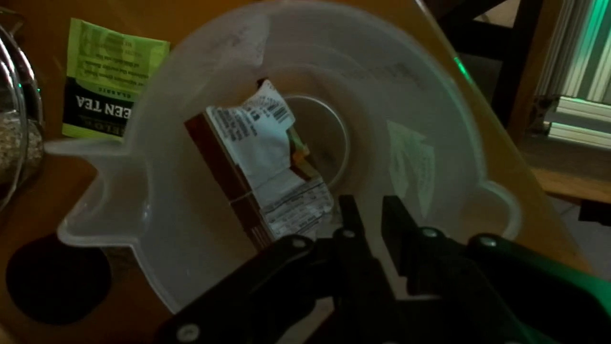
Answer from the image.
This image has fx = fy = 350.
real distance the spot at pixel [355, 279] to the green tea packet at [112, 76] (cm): 22.4
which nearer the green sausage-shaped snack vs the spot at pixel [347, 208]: no green sausage-shaped snack in view
